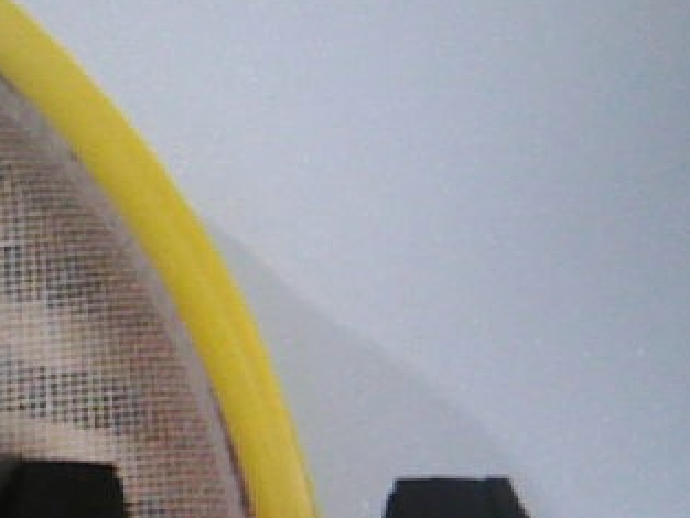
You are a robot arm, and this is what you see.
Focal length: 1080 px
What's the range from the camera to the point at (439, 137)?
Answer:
Looks like 25.2 cm.
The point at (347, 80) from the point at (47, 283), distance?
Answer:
9.8 cm
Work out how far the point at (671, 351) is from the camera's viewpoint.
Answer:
It's 24.5 cm away.
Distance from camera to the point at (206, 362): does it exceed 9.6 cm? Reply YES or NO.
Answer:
YES.
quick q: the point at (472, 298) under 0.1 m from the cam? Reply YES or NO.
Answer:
NO.
